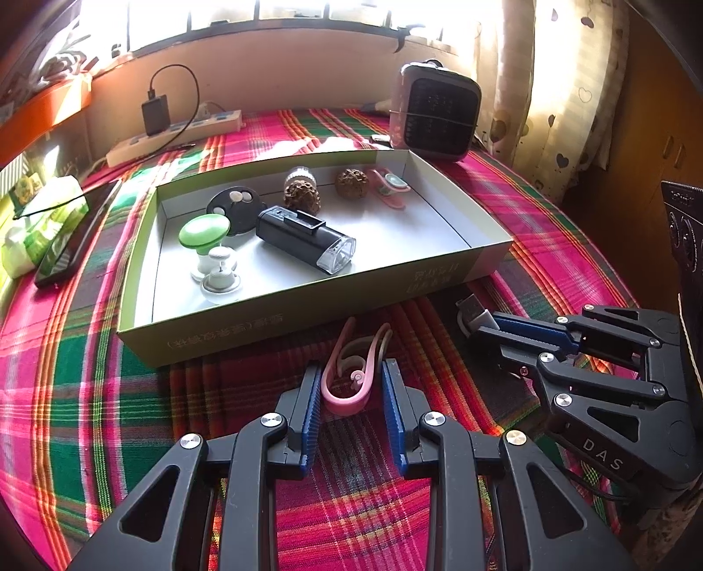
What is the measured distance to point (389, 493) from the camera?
0.096 meters

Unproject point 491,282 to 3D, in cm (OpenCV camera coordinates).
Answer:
(10.7, -1.2, 18.8)

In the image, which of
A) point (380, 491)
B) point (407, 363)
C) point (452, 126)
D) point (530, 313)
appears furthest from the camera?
point (452, 126)

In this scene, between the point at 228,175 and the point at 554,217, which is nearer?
the point at 228,175

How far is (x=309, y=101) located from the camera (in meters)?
0.461

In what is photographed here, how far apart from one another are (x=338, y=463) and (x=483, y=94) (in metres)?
0.657

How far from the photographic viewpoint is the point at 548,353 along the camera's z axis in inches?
3.91

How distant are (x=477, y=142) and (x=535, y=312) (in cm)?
43.0

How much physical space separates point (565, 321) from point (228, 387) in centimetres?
18.3

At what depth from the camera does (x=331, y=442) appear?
110 mm

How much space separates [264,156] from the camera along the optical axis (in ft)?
0.918

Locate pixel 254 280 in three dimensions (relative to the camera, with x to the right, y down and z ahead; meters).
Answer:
(-0.060, -0.011, 0.160)

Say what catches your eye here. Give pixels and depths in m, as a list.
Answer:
- pink looped clip (352, 374): 0.125 m
- shallow green cardboard box (308, 303): 0.126 m
- black flashlight (303, 237): 0.160 m
- small grey heater (435, 114): 0.268 m
- black charger (155, 114): 0.277 m

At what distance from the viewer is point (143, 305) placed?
0.122 metres

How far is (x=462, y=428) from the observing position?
7.2 centimetres

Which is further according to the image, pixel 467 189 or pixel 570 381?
pixel 467 189

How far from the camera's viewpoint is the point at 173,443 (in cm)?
9.6

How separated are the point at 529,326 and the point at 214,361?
0.171 metres
